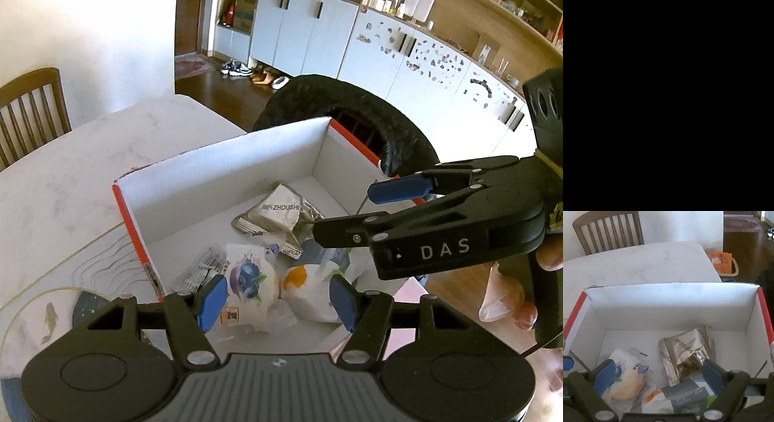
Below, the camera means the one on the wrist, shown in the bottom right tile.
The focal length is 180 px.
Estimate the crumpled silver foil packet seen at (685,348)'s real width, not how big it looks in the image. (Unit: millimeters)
86
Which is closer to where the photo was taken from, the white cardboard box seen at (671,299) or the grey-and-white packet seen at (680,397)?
grey-and-white packet
